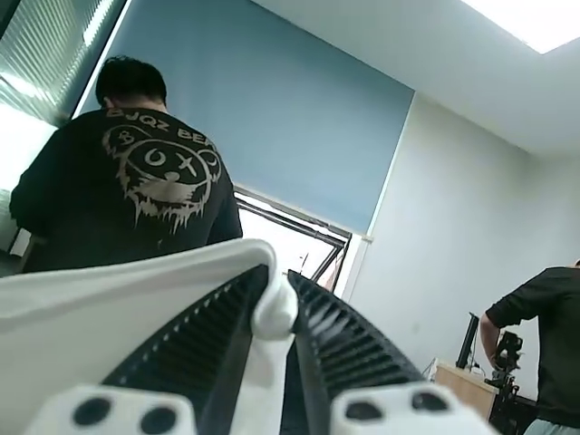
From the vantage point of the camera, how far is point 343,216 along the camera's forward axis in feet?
6.665

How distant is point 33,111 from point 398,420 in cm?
189.0

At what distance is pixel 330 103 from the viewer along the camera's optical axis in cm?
204.9

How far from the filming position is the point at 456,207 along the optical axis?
2.244 meters

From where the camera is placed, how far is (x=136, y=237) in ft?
2.979

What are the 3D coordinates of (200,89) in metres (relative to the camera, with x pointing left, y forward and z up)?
(0.455, 1.884, 0.592)

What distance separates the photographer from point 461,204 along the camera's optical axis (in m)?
2.256

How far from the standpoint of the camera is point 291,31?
2.018m

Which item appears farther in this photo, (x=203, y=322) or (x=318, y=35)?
(x=318, y=35)

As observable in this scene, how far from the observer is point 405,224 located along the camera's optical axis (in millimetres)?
2140

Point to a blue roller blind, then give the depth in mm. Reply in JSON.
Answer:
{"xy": [291, 119], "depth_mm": 1990}

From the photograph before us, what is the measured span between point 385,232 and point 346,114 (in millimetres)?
633

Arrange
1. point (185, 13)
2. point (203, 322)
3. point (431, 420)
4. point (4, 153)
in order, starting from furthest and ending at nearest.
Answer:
point (185, 13)
point (4, 153)
point (203, 322)
point (431, 420)

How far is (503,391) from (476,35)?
1.480 meters

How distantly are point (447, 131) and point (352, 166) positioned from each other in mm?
611

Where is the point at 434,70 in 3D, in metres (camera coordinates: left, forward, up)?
(-0.676, 2.057, 0.740)

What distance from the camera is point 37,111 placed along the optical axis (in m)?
1.603

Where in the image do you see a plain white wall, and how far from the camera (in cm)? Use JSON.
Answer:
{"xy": [453, 209], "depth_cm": 223.7}

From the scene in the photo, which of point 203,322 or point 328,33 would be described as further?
point 328,33
